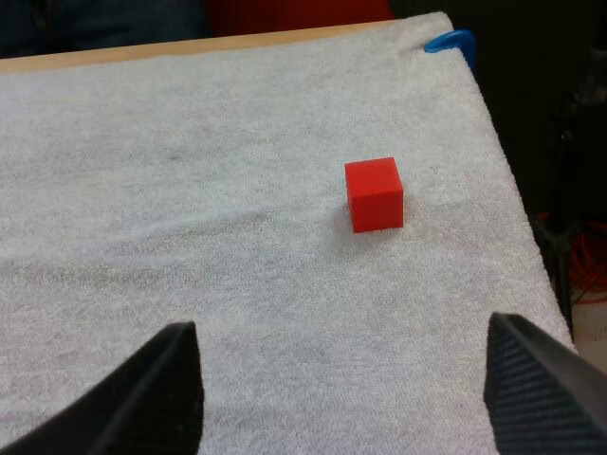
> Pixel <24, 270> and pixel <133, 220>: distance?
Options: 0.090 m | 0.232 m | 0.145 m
0.090 m
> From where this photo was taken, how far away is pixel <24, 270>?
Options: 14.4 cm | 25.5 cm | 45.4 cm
45.4 cm
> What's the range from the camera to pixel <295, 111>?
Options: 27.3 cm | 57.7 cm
57.7 cm
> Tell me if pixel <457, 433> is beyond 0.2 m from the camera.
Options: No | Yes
Yes
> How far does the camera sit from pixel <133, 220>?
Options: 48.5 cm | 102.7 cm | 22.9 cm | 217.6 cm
48.5 cm
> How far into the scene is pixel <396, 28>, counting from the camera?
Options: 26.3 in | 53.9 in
26.3 in
